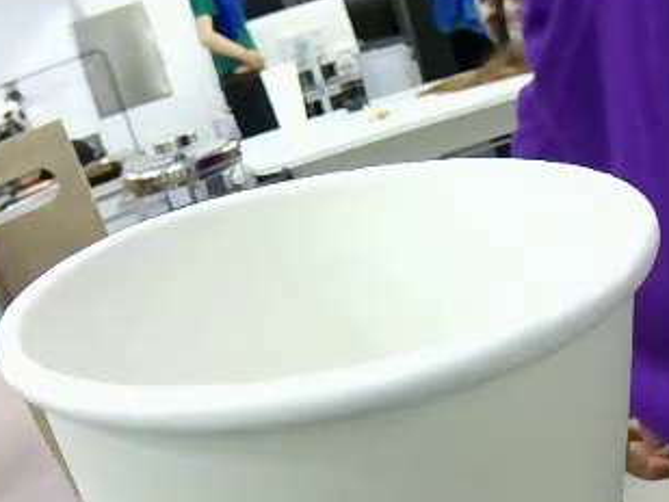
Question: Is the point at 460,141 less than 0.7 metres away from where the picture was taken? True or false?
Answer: False

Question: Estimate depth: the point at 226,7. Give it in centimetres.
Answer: Approximately 422.2 centimetres.

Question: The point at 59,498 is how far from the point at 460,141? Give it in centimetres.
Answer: I'd say 129.1 centimetres.

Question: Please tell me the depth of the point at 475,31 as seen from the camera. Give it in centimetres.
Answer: Around 434.0 centimetres.

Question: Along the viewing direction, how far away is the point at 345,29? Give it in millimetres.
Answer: 5126 millimetres.

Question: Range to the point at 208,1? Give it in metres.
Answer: Its depth is about 4.161 metres.

